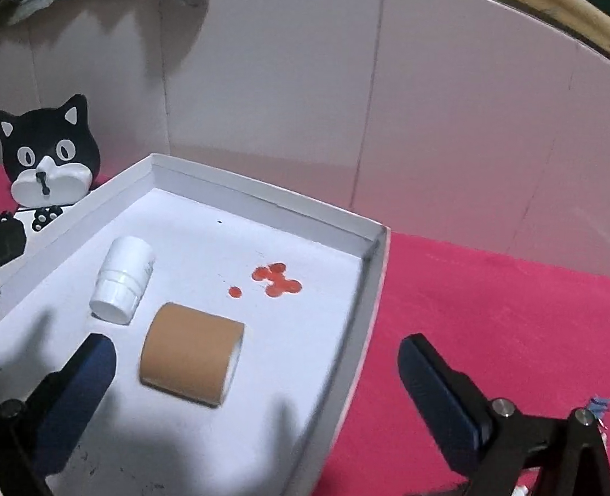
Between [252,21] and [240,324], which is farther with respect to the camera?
[252,21]

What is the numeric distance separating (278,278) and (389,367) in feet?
0.37

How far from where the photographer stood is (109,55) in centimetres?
25.9

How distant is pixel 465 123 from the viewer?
10.42 inches

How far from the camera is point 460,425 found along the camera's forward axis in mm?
71

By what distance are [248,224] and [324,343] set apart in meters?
0.14

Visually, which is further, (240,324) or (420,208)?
(420,208)

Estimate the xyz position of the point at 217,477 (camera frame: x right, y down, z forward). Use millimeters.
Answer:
(-43, 129, 151)

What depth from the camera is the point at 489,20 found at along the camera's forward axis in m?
0.20

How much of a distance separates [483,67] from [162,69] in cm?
29.6

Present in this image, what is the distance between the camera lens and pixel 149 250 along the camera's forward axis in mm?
233

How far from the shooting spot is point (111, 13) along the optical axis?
230 millimetres

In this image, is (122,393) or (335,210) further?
(335,210)

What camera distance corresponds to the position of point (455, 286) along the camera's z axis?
0.29 meters

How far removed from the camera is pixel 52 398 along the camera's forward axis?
6.0 cm

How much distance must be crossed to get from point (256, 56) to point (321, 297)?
212 millimetres

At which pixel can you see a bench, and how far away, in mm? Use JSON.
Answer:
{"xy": [506, 305], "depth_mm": 280}

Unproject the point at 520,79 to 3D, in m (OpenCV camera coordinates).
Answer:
(0.200, -0.145, 0.228)
